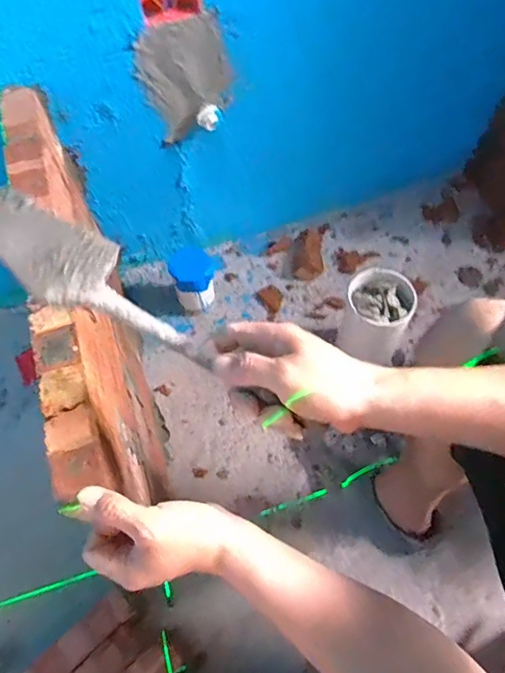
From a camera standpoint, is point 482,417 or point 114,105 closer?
point 482,417

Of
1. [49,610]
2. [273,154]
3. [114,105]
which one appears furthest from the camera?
[273,154]

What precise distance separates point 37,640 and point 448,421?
0.800 m

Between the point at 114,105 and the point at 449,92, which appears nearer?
the point at 114,105

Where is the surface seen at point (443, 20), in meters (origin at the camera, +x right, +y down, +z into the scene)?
(0.369, -0.609, 0.957)

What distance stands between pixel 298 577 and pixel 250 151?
101.4 centimetres

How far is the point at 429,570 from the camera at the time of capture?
2.604 ft

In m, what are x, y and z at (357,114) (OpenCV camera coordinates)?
(0.239, -0.509, 1.137)

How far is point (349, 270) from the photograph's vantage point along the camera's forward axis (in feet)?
3.488

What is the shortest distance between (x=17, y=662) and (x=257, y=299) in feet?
2.431

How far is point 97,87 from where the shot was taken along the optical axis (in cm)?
70.9

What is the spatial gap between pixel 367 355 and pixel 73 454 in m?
0.552

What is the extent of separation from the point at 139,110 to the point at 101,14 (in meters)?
0.146

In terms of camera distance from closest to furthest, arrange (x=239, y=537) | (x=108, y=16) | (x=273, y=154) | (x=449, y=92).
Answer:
1. (x=239, y=537)
2. (x=108, y=16)
3. (x=449, y=92)
4. (x=273, y=154)

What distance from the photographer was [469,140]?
1.067 meters

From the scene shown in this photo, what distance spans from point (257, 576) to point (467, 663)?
6.57 inches

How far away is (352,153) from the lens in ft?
3.880

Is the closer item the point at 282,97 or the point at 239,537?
the point at 239,537

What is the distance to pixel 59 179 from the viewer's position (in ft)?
2.174

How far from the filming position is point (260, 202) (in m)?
1.246

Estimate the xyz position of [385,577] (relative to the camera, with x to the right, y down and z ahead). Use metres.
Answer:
(0.212, 0.383, 0.791)

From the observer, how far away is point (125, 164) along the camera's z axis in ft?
2.749

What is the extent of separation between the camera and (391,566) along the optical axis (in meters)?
0.797
